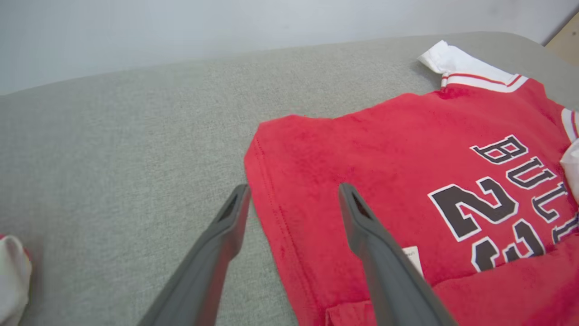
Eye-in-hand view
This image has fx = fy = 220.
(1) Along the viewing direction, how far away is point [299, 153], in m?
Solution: 0.174
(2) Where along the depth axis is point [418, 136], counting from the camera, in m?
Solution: 0.195
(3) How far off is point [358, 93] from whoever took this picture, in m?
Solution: 0.242
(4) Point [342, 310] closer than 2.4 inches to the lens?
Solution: no
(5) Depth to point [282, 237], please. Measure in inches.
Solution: 5.6
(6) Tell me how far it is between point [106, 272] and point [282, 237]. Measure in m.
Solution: 0.114
